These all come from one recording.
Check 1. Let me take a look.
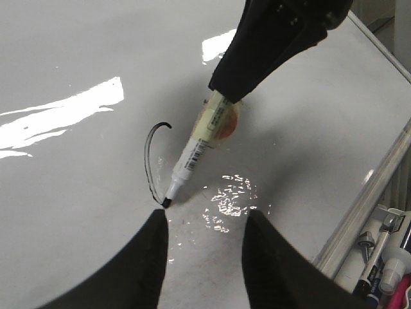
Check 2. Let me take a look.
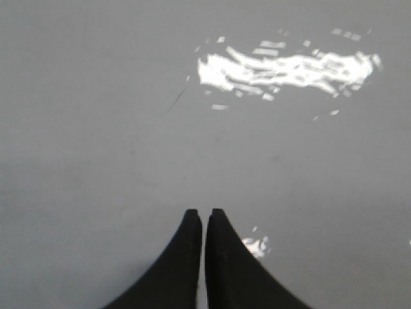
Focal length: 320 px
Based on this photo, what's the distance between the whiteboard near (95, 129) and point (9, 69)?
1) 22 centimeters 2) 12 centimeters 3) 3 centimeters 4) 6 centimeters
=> 4
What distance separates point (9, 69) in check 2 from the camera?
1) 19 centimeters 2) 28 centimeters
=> 1
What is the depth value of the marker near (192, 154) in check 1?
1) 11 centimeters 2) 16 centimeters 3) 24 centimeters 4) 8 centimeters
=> 3
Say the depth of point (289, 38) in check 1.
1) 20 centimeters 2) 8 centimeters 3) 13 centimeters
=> 1
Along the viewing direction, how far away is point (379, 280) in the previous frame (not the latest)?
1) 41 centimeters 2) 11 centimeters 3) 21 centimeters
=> 1
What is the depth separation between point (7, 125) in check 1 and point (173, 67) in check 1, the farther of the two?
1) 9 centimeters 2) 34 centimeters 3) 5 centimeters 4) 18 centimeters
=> 1
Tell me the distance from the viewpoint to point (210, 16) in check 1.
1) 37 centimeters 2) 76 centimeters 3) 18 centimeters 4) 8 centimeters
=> 1
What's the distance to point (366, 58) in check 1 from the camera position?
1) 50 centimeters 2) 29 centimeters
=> 1
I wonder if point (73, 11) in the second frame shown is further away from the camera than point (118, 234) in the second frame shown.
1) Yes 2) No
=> 1
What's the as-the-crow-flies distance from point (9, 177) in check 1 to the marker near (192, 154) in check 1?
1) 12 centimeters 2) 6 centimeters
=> 1
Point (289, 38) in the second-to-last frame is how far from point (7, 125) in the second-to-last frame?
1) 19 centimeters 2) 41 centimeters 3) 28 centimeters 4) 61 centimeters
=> 1
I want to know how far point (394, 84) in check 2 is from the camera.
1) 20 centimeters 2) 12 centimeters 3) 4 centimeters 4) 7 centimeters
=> 1
